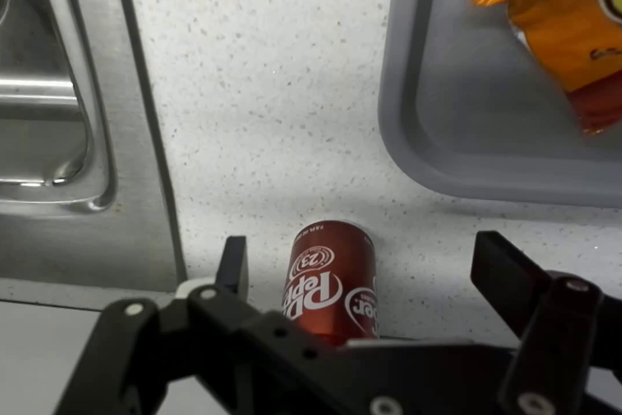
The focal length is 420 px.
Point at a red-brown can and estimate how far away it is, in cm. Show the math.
Position in the image: (332, 276)
Endpoints: (285, 283), (375, 283)
Span in the image = 375 - 285 = 90 px
Actual span ≈ 5.3 cm
Depth = focal length · actual span / span in the image = 420 · 5.3 / 90 = 24.7 cm
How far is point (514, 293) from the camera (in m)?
0.13
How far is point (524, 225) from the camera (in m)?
0.26
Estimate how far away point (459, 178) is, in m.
0.23
